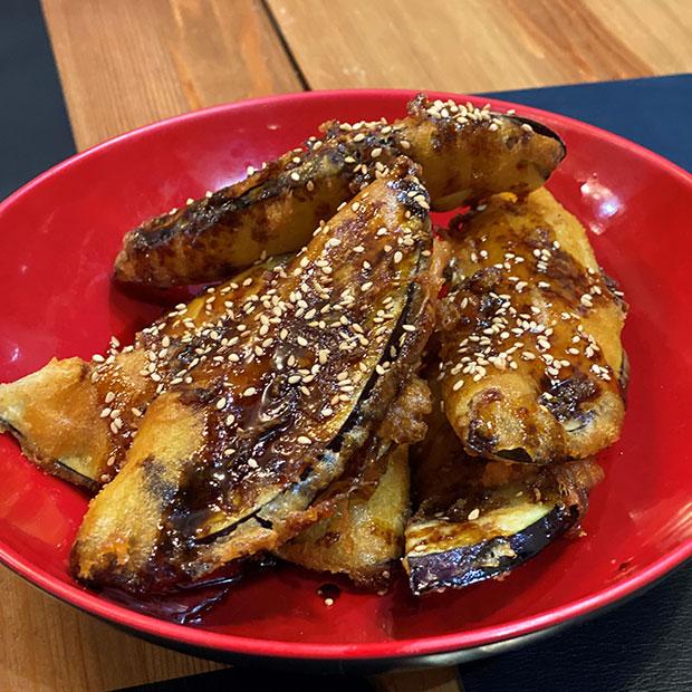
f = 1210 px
> Along the viewing direction, how far away is the fried eggplant slice at (333, 182) (cm)? Leave out the unit.
31.5
> Give me the longest visible dimension of the fried eggplant slice at (333, 182). Answer in cm. Leave out the unit.
12.0
